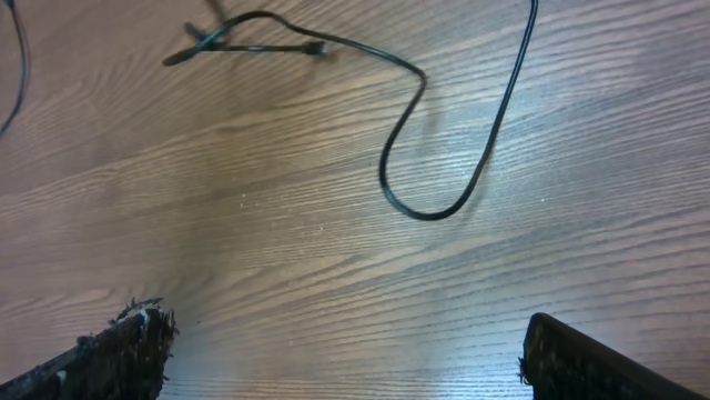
Would you say the spot at column 128, row 160 or the spot at column 625, row 85 is farther from the camera? Answer in a sentence.
Out of the spot at column 128, row 160 and the spot at column 625, row 85, the one further from the camera is the spot at column 128, row 160.
How far back from the lens is the spot at column 602, row 167 in cm? Answer in a sentence.
The photo places the spot at column 602, row 167 at a depth of 26.6 centimeters.
Estimate the true distance between the spot at column 285, row 305 and the spot at column 333, row 306. I need it in cm. Answer in a sentence.
The distance of the spot at column 285, row 305 from the spot at column 333, row 306 is about 5.5 centimeters.
How far away from the viewer does the spot at column 591, row 271 sit in cm? Answer in a sentence.
From the lens, the spot at column 591, row 271 is about 27.1 centimeters away.
How much distance lies between the spot at column 128, row 160 and the spot at column 591, row 271, point to point in cm? Answer in a sentence.
distance from the spot at column 128, row 160 to the spot at column 591, row 271 is roughly 51.2 centimeters
Is the spot at column 212, row 207 nearer than 90 centimeters to the camera or not?
Yes
How much distance lies between the spot at column 602, row 167 and the spot at column 212, row 207, point to point in cm? Answer in a sentence.
The vector from the spot at column 602, row 167 to the spot at column 212, row 207 has a length of 37.3 centimeters.
